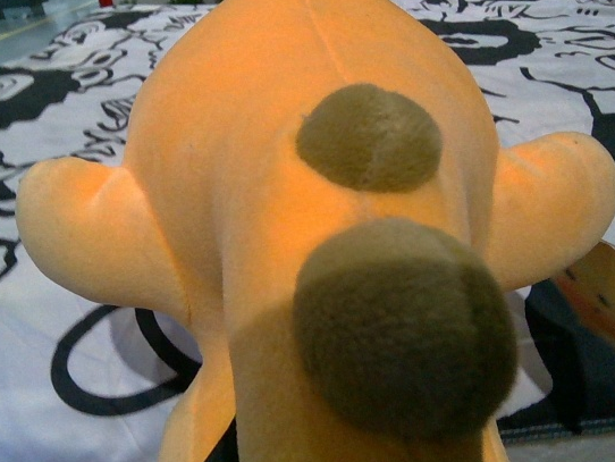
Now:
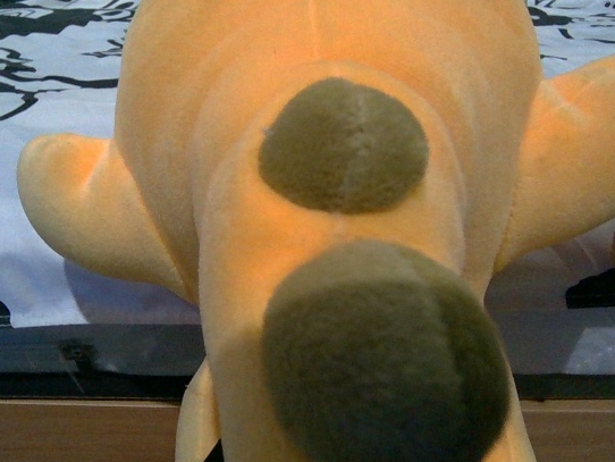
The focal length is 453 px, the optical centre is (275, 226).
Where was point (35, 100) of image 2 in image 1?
[16, 255]
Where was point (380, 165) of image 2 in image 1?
moved
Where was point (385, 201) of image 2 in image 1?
moved
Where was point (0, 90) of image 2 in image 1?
out of view
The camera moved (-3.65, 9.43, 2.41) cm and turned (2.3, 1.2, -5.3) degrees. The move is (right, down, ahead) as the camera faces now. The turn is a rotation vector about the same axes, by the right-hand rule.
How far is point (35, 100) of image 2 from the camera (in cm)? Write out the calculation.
In image 1: (16, 255)
Lens distortion: small
With the camera's turn undone = (16, 255) rotated by (-2.3, -1.2, 5.3) degrees = (0, 249)
Shift in y = 249 − 100 = 149 px
Pixels from centre = 249 − 226 = 23 px
Depth = (focal length × move down − pixels from centre × move ahead) ÷ shift = (453 × 9.43 − 23 × 2.41) ÷ 149 = (4271.79 − 55.43) ÷ 149 = 4216.36 ÷ 149 = 28.3 cm
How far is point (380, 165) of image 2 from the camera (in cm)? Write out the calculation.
In image 1: it moved, so can't triangulate
Depth by eye ≈ 6.0 cm
